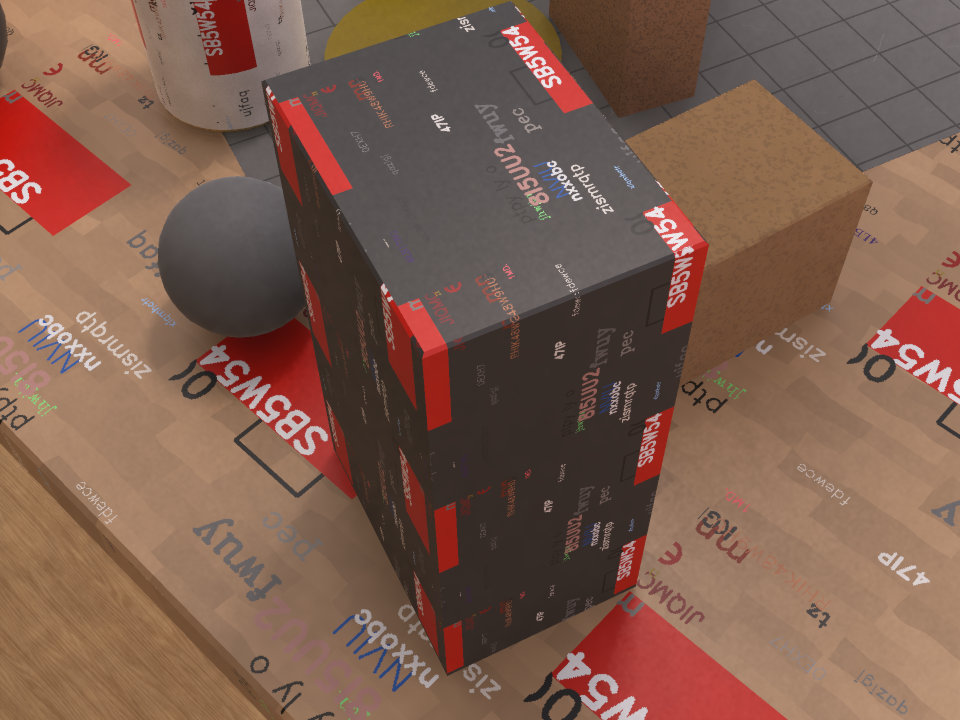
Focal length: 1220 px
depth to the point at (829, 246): 17 inches
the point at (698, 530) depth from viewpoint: 16 inches
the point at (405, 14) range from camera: 22 inches
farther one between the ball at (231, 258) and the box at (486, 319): the ball
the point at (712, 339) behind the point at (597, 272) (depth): 7 inches
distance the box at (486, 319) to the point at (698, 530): 7 inches
